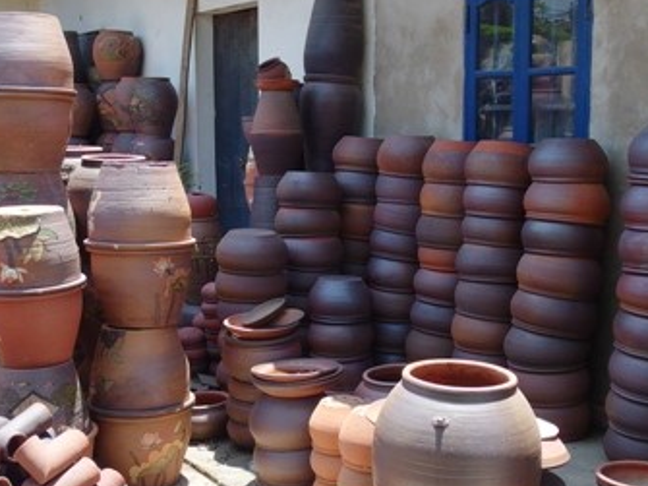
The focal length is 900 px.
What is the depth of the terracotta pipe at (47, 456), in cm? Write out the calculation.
Edge pixels: (23, 470), (81, 430)
True size ≈ 25.6 cm
Apparent size = √((81 - 23)² + (470 - 430)²) = 70 px
Depth = focal length × true size / apparent size = 900 × 25.6 / 70 = 329.1 cm
